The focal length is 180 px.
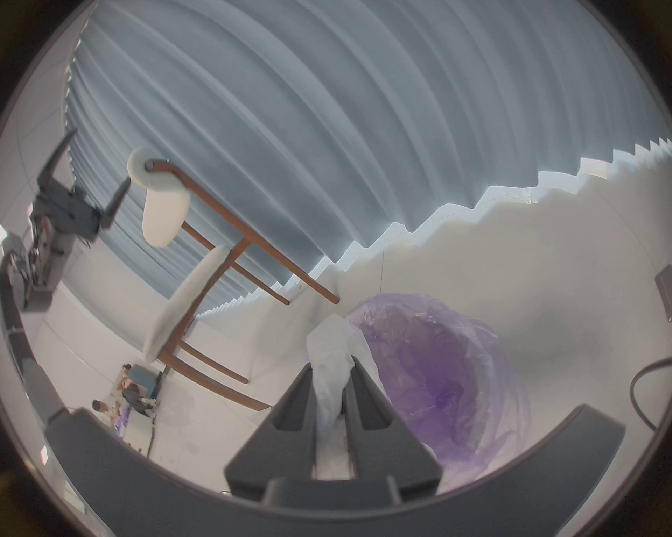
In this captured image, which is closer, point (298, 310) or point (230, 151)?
point (230, 151)

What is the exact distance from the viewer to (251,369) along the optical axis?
0.74 metres

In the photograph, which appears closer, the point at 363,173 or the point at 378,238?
the point at 363,173

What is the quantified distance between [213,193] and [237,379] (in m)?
0.81

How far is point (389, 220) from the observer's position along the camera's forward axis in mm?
697

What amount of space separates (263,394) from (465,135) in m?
1.10

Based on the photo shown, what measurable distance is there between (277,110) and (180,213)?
17.89 inches

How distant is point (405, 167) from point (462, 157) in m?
0.17

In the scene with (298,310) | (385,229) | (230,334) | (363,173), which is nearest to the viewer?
(363,173)

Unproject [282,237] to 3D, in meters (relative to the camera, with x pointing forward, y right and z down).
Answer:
(0.817, -0.247, -0.150)

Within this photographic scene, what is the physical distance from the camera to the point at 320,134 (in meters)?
0.49

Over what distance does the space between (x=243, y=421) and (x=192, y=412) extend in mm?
668

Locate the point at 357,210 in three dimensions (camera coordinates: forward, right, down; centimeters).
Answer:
(63.2, 8.0, -21.4)

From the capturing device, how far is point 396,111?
397 millimetres

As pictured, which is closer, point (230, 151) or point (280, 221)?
point (230, 151)

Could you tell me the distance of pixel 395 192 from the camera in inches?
19.95

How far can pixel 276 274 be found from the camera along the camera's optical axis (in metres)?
0.98

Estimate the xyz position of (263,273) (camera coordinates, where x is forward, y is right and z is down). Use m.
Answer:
(0.998, -0.413, 0.018)

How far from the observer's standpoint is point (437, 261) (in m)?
0.50

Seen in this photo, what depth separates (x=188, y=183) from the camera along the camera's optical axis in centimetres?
37.2

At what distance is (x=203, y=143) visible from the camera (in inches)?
21.30

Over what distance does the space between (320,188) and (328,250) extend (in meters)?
0.29

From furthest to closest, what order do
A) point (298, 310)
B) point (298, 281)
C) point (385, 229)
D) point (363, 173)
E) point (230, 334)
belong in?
point (230, 334), point (298, 281), point (298, 310), point (385, 229), point (363, 173)
